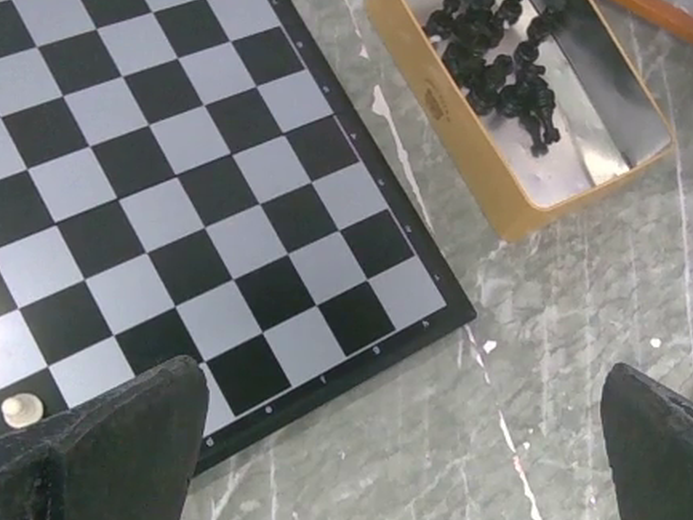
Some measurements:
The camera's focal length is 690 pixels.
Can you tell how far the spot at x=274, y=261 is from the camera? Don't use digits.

thirty-seven centimetres

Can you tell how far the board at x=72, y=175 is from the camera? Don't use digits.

thirty-seven centimetres

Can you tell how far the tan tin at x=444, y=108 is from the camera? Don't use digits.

forty-one centimetres

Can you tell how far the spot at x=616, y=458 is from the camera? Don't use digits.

thirteen centimetres

